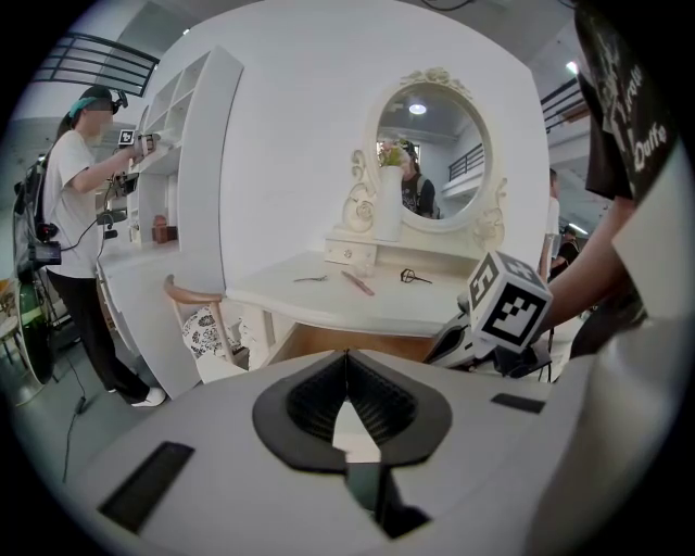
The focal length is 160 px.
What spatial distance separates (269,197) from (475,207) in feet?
2.828

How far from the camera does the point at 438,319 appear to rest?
254mm

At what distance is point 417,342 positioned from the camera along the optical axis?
0.309 metres

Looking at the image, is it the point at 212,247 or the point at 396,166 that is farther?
the point at 212,247

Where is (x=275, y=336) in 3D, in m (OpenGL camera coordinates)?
(-0.170, -0.149, -0.361)

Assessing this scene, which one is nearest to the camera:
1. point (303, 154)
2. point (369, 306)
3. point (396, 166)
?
point (369, 306)

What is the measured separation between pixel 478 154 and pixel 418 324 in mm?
738

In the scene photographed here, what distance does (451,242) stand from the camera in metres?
0.559

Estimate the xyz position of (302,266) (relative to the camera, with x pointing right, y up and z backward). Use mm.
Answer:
(-129, 22, -471)

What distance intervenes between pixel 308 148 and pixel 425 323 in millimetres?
739

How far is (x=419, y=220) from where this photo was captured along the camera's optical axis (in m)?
0.555

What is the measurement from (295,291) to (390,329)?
0.623 feet

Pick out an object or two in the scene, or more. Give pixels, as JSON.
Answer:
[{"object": "oval mirror", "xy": [429, 151]}, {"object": "person", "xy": [80, 217]}]

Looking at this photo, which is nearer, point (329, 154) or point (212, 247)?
point (329, 154)

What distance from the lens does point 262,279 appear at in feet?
1.143

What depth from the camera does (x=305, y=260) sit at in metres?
0.540

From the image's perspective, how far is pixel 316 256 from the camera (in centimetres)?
59.8

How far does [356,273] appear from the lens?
1.391ft
